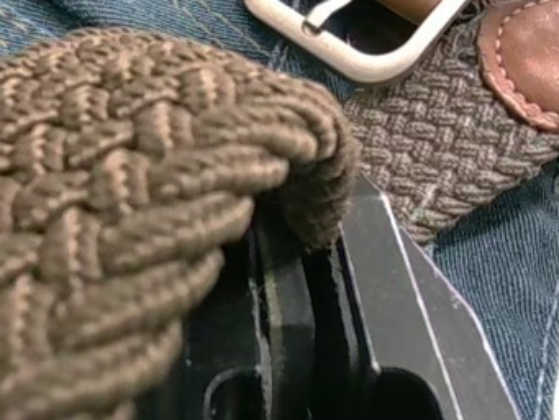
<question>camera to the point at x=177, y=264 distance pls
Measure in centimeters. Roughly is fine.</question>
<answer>approximately 6 centimeters</answer>
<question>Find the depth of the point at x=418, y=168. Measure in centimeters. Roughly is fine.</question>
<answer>approximately 12 centimeters</answer>
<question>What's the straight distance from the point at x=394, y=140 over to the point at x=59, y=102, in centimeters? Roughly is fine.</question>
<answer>approximately 8 centimeters</answer>
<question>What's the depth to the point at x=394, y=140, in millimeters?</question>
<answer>approximately 125 millimeters</answer>
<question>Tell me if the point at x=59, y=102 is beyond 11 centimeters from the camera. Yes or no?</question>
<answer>no</answer>
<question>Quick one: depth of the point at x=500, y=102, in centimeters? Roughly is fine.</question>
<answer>approximately 13 centimeters</answer>
